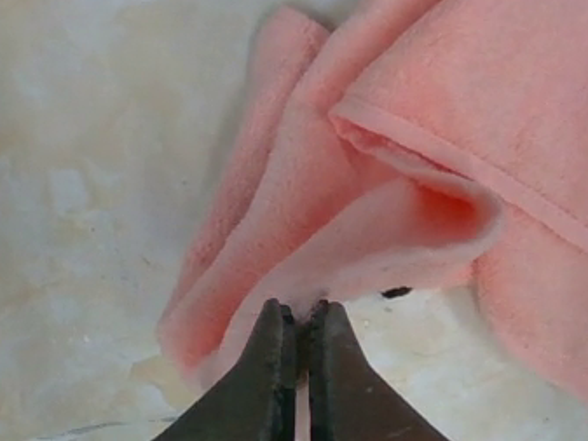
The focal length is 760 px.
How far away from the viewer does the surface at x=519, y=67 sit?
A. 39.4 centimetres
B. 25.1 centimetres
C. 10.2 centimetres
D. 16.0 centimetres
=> B.
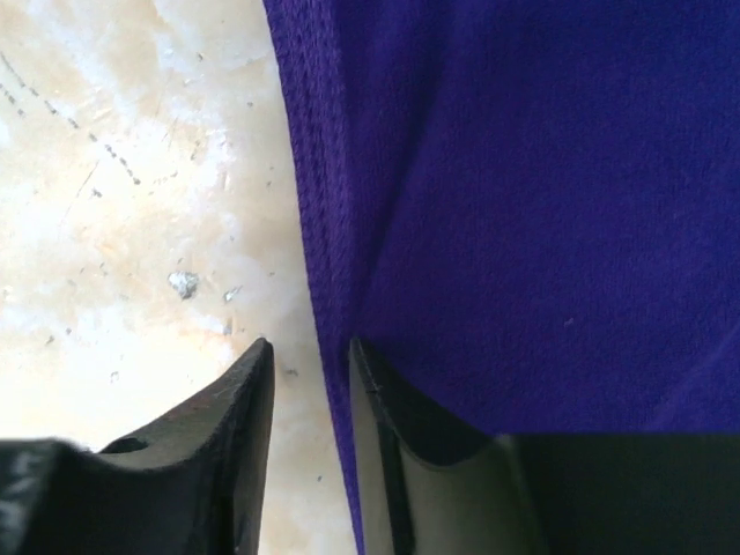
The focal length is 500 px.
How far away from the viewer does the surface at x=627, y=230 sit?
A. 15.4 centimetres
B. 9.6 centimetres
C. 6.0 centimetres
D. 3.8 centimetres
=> A.
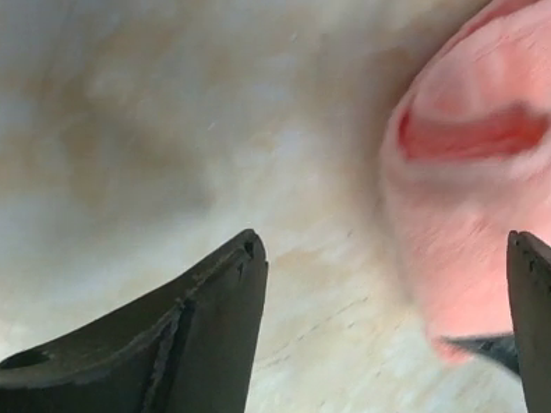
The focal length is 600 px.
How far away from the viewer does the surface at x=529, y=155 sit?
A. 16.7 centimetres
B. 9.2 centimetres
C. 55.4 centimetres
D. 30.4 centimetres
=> A.
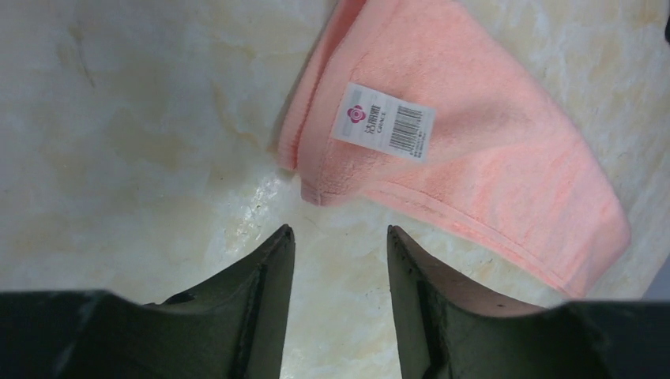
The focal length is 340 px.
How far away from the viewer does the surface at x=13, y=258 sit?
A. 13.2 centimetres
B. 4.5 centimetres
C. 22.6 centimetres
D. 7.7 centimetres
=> A.
